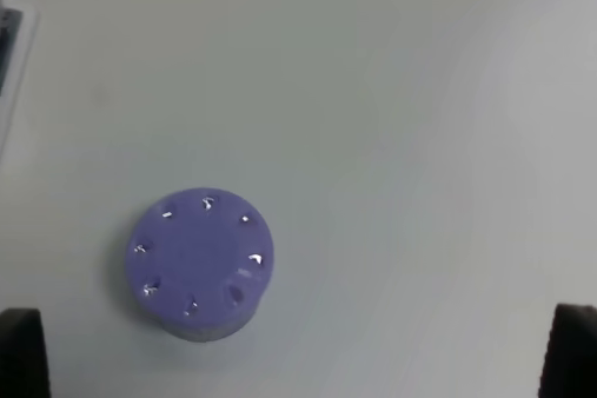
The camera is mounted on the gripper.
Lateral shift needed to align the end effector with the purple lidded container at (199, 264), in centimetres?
left: 3.8
